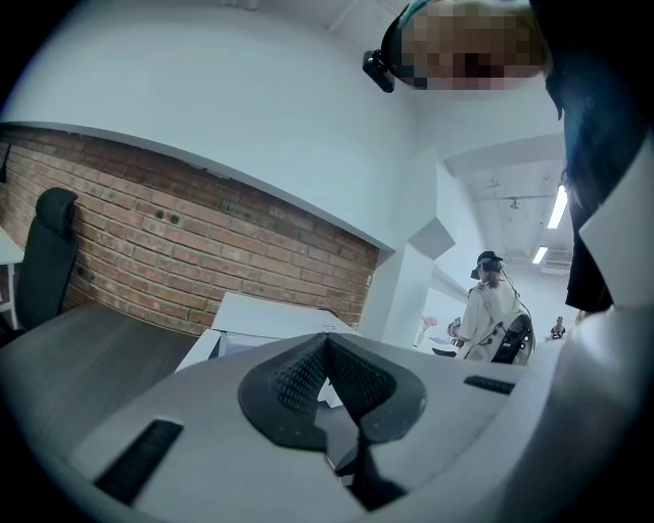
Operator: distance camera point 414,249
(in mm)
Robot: 864
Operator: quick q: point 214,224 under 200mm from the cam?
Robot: No
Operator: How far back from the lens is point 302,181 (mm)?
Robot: 561
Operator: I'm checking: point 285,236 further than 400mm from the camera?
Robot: Yes
